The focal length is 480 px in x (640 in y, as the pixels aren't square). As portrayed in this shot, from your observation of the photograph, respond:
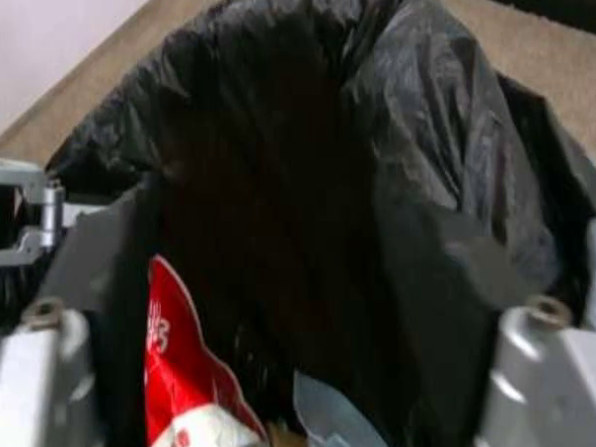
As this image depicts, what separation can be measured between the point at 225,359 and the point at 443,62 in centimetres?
17.6

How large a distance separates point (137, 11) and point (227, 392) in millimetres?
819

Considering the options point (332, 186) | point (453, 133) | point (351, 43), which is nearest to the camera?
point (453, 133)

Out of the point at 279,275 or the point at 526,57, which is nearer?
the point at 279,275

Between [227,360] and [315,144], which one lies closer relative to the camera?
[315,144]

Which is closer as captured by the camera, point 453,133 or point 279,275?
point 453,133

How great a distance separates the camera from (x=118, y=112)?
249mm

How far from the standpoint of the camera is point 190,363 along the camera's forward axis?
261 mm

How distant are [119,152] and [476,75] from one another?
0.18m

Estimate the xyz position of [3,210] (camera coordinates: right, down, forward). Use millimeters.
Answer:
(-147, -5, 222)

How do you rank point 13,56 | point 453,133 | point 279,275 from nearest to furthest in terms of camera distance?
point 453,133 → point 279,275 → point 13,56

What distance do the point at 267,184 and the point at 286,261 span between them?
0.04 metres

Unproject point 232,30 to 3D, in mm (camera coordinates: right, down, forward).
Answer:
(-31, -68, 222)

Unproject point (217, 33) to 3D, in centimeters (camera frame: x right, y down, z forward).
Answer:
(-3.9, -6.9, 22.6)

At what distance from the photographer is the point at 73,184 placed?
10.02 inches

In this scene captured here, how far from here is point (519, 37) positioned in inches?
33.43

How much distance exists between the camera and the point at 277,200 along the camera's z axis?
0.25 meters

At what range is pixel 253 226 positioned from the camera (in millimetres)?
260

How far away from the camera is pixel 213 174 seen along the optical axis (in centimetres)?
25.4

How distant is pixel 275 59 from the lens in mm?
218

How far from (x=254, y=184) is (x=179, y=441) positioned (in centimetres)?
10.7

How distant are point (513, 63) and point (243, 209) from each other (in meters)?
0.69

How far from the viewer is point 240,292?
278 mm
